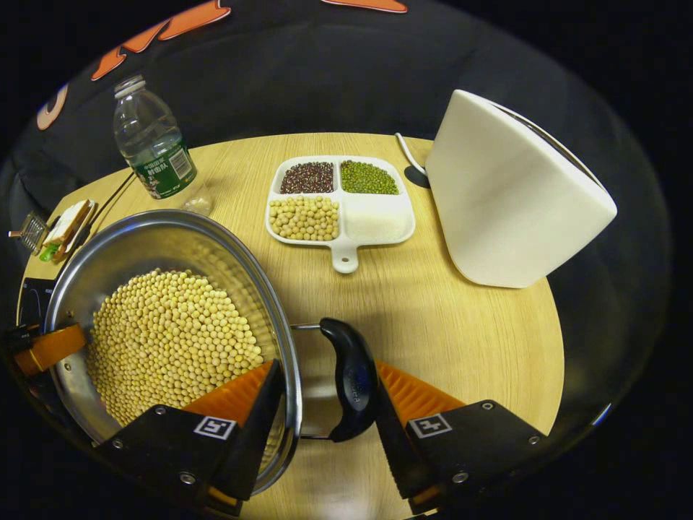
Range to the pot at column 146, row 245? Its depth is about 151 millimetres.
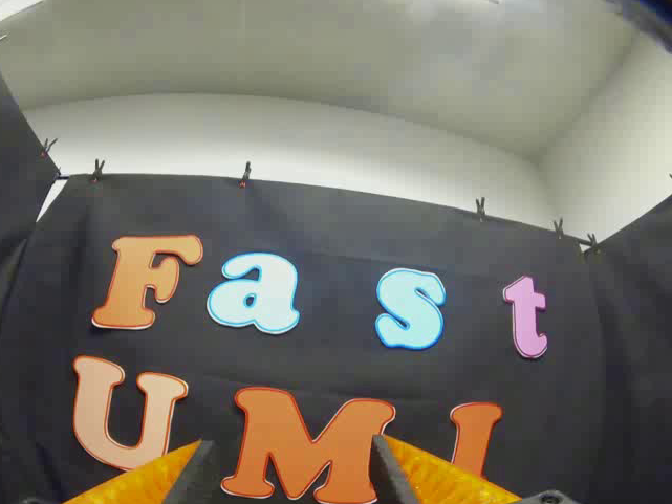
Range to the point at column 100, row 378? Its depth is about 520 millimetres.
